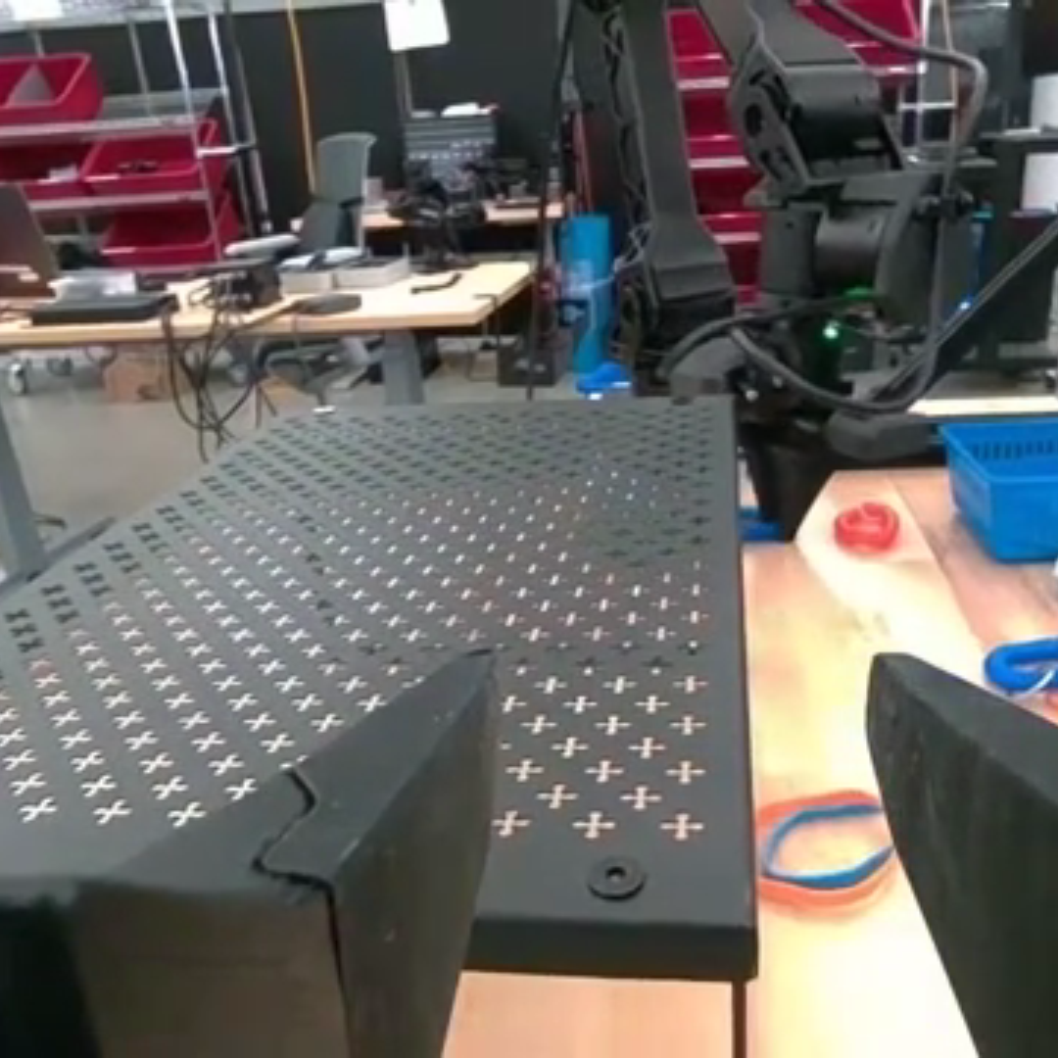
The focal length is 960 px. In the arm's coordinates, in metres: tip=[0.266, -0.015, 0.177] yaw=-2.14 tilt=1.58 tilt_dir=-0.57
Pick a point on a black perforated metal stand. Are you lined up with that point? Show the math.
Black perforated metal stand: pixel (398, 539)
Where the gripper would land if it went straight down: (711, 1047)
Gap right in the image ≈ -0.078 m
Gap up in the image ≈ 0.182 m
Image right, in the arm's axes = (cos(yaw), sin(yaw)) = (cos(-2.14), sin(-2.14)) = (-0.539, -0.842)
Image up, in the arm's axes = (-sin(yaw), cos(yaw)) = (0.842, -0.539)
Move = gap right * image right + gap up * image up = -0.078 * (-0.539, -0.842) + 0.182 * (0.842, -0.539) = (0.195, -0.032) m
Target = tip + move = (0.266, -0.015) + (0.195, -0.032) = (0.461, -0.047) m
Length of the move = sqrt(0.195^2 + (-0.032)^2) = 0.198 m
Lined up (within 0.02 m)? 0.198 >= 0.02, so no
